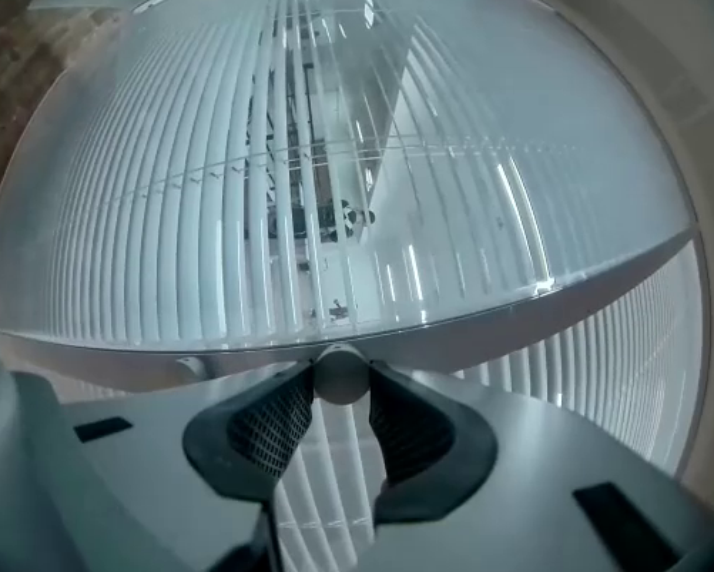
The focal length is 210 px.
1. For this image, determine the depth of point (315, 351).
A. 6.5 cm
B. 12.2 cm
B
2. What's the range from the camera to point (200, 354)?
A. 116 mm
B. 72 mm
A
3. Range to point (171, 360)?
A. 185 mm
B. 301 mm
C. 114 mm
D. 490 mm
C
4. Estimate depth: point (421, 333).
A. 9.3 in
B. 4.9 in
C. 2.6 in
B
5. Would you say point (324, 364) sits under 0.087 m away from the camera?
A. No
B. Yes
A
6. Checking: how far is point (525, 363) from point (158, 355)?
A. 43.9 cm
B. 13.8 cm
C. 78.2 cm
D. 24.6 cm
D
